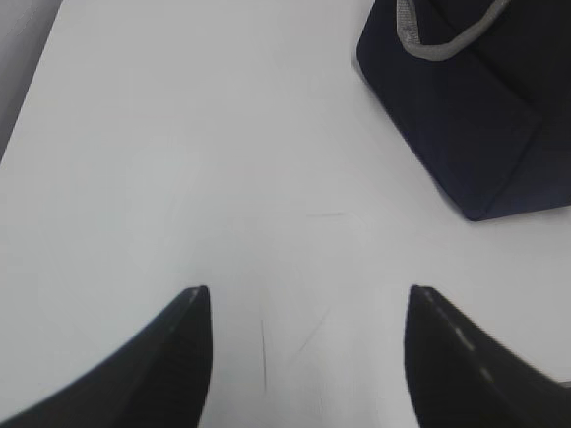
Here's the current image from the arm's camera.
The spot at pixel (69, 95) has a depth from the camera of 59.9 cm.
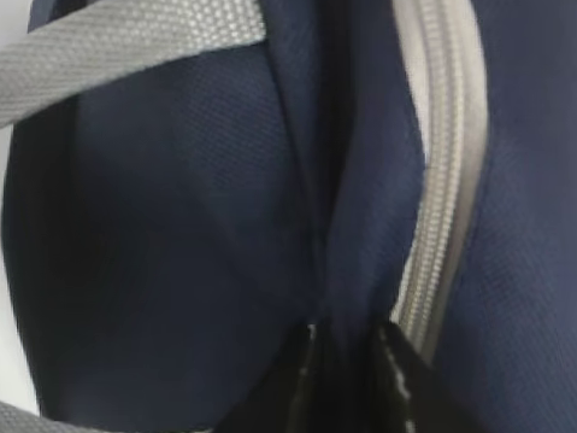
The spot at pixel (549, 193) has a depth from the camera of 11.0 cm.
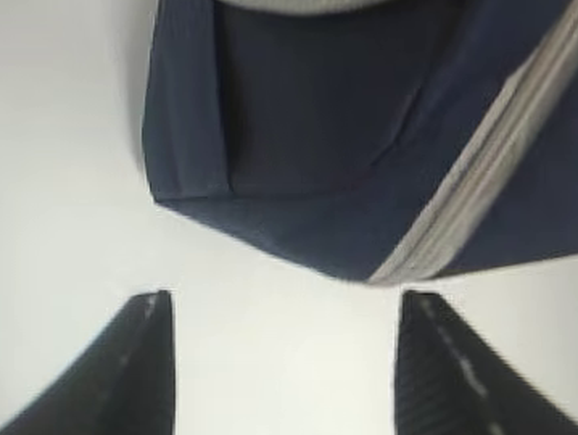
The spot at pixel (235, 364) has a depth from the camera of 42.7 cm.
